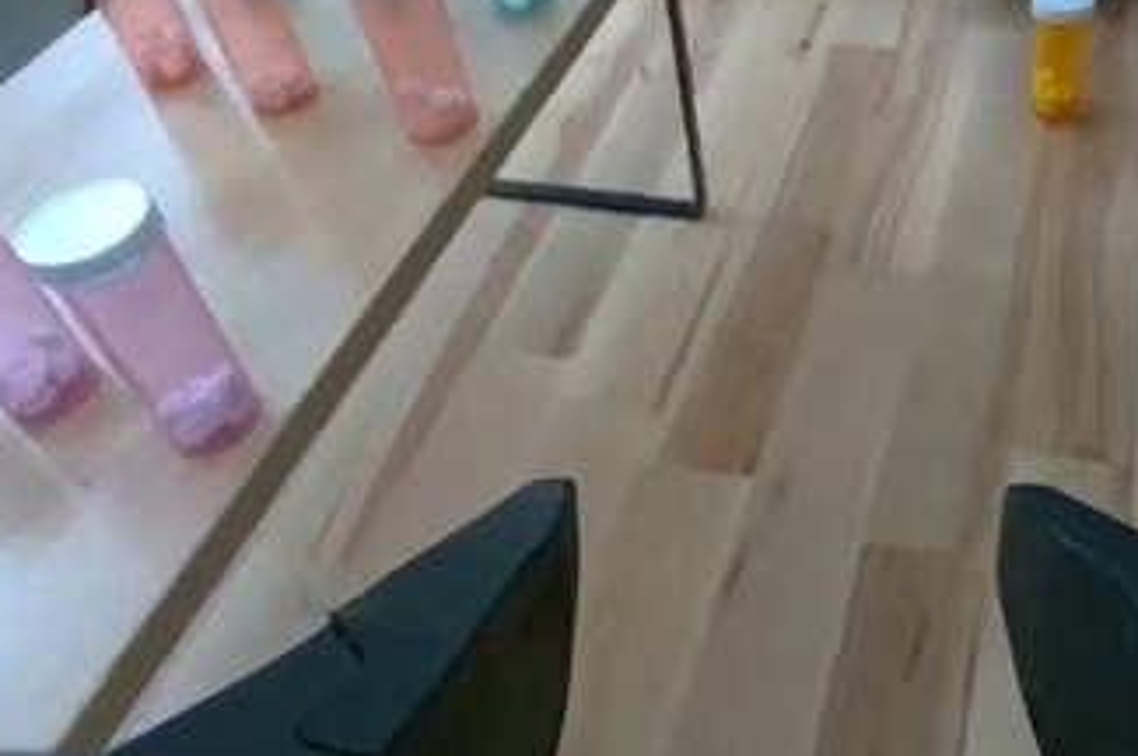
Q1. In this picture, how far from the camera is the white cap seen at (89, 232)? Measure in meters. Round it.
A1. It's roughly 0.22 meters from the lens.

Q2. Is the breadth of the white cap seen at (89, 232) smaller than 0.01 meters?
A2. no

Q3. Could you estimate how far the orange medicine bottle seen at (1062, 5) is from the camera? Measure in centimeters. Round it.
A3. Its depth is about 50 centimeters.

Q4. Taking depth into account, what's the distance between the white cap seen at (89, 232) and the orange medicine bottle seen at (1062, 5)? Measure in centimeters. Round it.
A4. Just about 42 centimeters.

